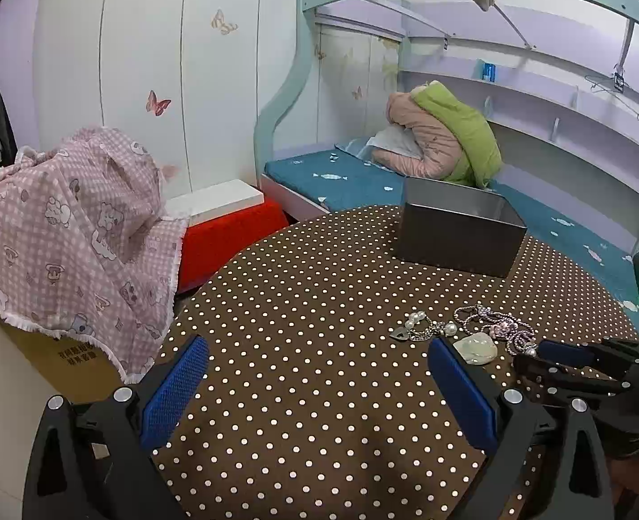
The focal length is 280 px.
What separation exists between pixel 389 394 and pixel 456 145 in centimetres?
131.1

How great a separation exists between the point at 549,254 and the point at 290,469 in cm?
43.0

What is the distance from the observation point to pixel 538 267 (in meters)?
0.284

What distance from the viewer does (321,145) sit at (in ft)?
5.315

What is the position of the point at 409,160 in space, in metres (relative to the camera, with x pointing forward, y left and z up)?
(1.300, -0.462, 0.513)

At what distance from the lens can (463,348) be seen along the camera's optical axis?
0.187 m

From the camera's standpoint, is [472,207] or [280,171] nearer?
[472,207]

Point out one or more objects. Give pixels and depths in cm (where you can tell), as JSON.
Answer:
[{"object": "pink patterned cloth", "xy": [67, 240]}, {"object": "red stool", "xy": [229, 236], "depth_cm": 115.9}, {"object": "jewelry", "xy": [475, 330], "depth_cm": 21.1}]

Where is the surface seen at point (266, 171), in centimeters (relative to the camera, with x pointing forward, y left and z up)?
(140.8, 28.6, 47.5)

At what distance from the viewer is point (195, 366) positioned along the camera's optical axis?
96mm

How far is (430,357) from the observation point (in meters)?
0.107

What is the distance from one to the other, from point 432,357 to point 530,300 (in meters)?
0.229

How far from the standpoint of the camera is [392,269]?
28.3 cm

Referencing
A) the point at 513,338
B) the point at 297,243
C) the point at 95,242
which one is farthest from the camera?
the point at 95,242

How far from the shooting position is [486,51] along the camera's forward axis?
1.096 meters

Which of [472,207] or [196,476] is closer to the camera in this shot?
[196,476]

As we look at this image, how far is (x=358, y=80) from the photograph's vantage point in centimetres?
150.4

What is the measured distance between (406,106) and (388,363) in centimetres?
143.0
